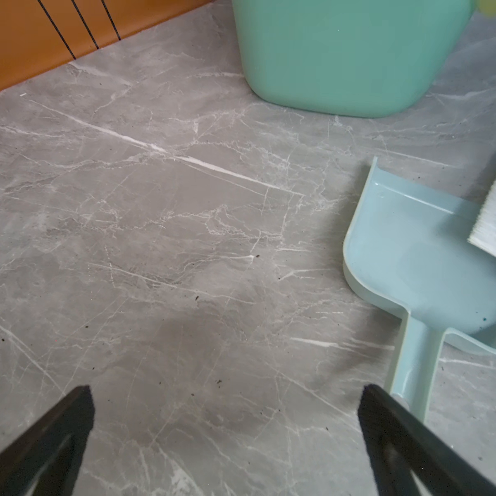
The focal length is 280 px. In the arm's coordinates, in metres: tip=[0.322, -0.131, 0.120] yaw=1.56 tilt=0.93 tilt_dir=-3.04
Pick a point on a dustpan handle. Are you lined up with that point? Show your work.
Dustpan handle: at (419, 342)
Where the gripper would land if it went straight down: (249, 396)
Error right in the image ≈ 0.114 m
Error up in the image ≈ 0.029 m
Image right, in the arm's axes = (cos(yaw), sin(yaw)) = (cos(1.56), sin(1.56)) = (0.011, 1.000)
Image up, in the arm's axes = (-sin(yaw), cos(yaw)) = (-1.000, 0.011)
Move = error right × image right + error up × image up = 0.114 × (0.011, 1.000) + 0.029 × (-1.000, 0.011) = (-0.028, 0.114) m
Target = tip + move = (0.322, -0.131) + (-0.028, 0.114) = (0.294, -0.017) m
Length of the move = √((-0.028)² + 0.114²) = 0.117 m
Lined up (within 0.02 m)? 0.117 ≥ 0.02, so no
